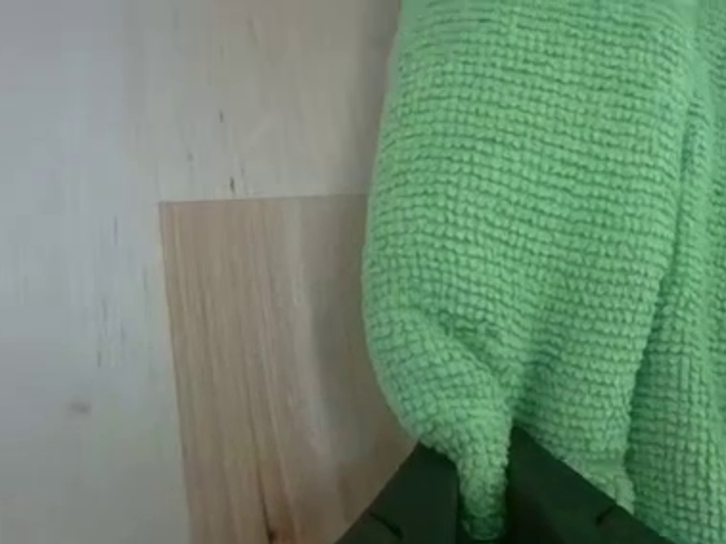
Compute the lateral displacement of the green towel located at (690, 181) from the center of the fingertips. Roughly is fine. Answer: From here, 4 centimetres right.
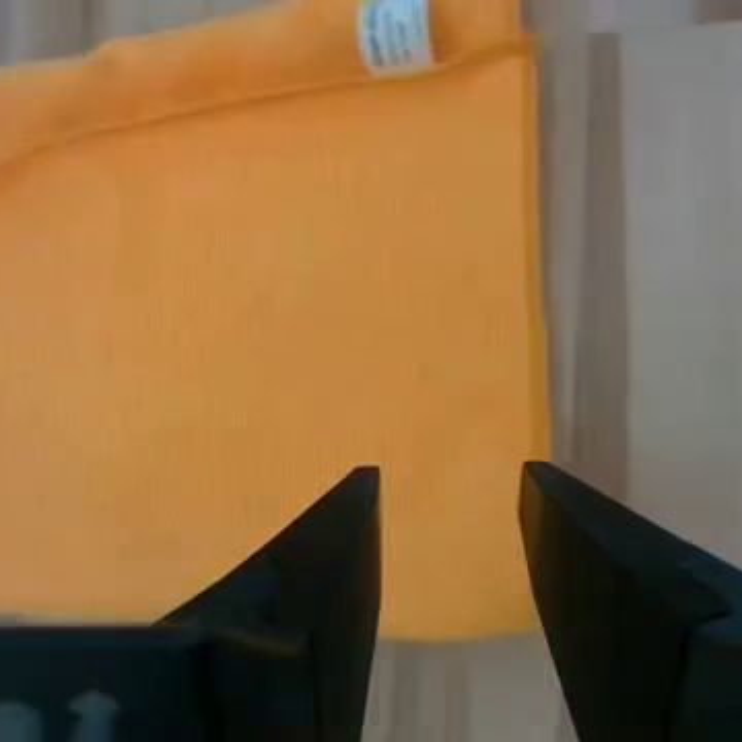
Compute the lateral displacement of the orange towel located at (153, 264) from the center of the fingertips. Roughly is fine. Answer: From here, 9 centimetres left.
